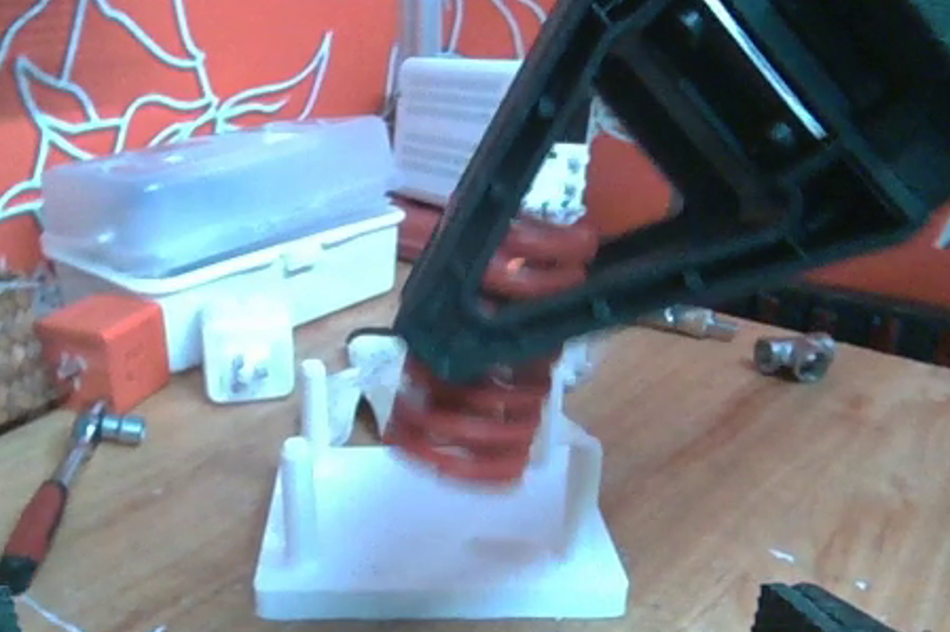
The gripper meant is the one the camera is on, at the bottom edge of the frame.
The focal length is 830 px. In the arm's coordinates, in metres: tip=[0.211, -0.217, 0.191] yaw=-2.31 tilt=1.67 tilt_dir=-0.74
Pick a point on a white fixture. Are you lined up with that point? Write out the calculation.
White fixture: pixel (439, 563)
Going straight down, the gripper lands: below the image
Gap right in the image ≈ 0.020 m
Gap up in the image ≈ 0.229 m
Image right, in the arm's axes = (cos(yaw), sin(yaw)) = (cos(-2.31), sin(-2.31)) = (-0.674, -0.739)
Image up, in the arm's axes = (-sin(yaw), cos(yaw)) = (0.739, -0.674)
Move = gap right × image right + gap up × image up = 0.020 × (-0.674, -0.739) + 0.229 × (0.739, -0.674) = (0.156, -0.169) m
Goal = tip + move = (0.211, -0.217) + (0.156, -0.169) = (0.367, -0.386) m
Length of the move = √(0.156² + (-0.169)²) = 0.230 m
Lined up (within 0.02 m)? 0.230 ≥ 0.02, so no
